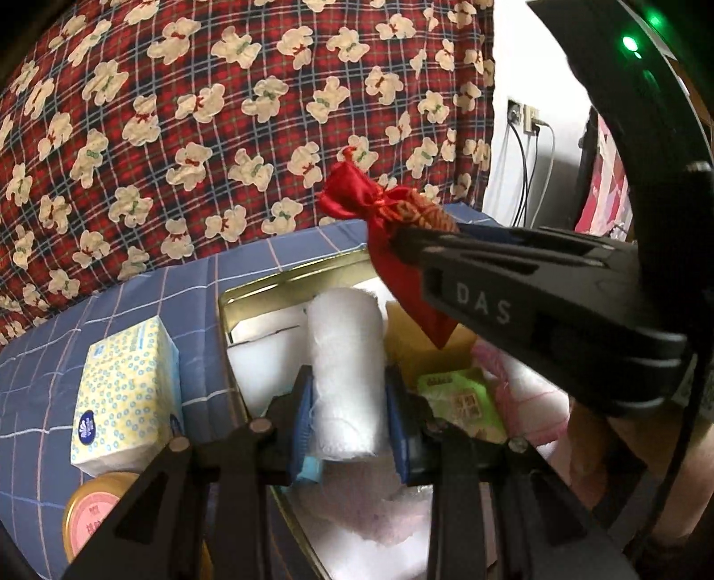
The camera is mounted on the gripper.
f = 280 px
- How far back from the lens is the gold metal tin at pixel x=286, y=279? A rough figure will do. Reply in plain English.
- About 26 centimeters from the camera.
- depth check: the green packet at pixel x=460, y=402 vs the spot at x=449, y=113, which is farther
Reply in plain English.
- I think the spot at x=449, y=113.
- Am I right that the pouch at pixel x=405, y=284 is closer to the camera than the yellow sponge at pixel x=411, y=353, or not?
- yes
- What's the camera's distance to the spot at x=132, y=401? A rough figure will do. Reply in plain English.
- The depth is 13 centimeters.
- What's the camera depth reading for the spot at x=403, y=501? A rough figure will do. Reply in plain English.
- I'd estimate 10 centimeters.
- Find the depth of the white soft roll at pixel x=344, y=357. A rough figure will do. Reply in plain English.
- About 11 centimeters.
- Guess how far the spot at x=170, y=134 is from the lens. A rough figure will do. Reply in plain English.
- It's about 26 centimeters away.
